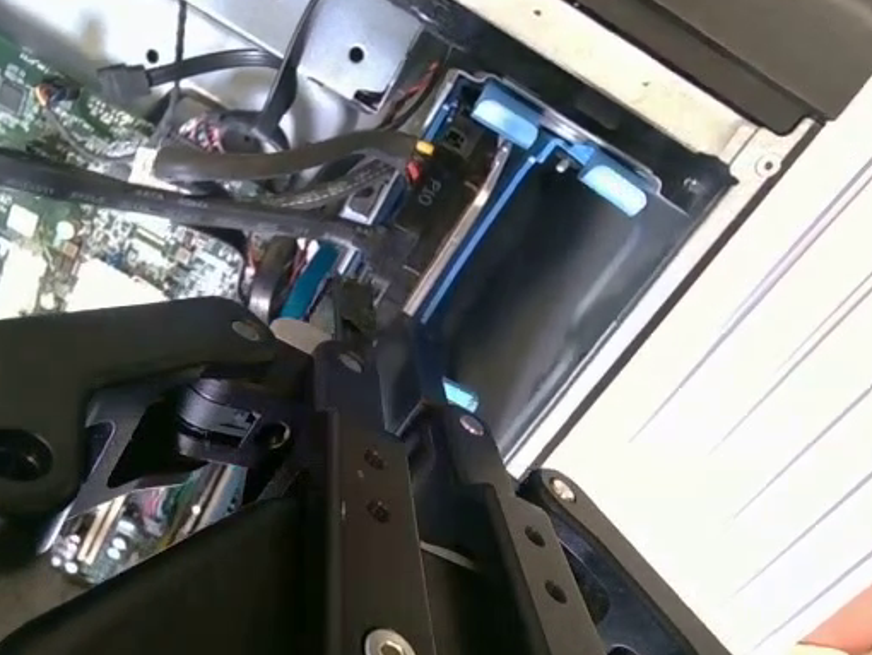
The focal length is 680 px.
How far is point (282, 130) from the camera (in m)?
0.308
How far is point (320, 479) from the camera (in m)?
0.086
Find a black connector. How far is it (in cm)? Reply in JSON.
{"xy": [123, 82], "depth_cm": 26.8}
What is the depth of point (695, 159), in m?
0.156
